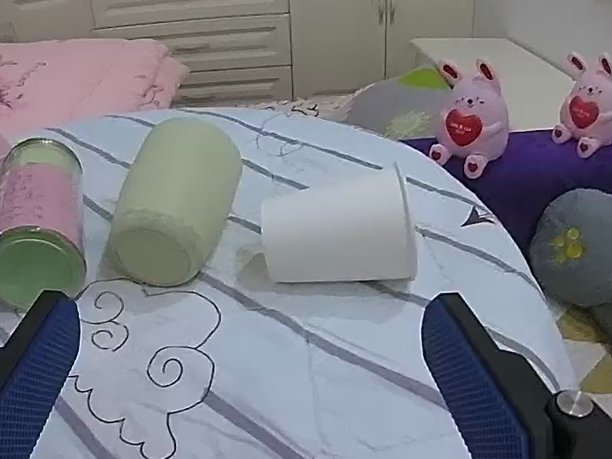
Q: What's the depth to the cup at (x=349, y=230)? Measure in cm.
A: Approximately 28.7 cm
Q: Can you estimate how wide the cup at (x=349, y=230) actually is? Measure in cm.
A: Approximately 5.8 cm
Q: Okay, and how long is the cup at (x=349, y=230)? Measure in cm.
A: Approximately 8.5 cm
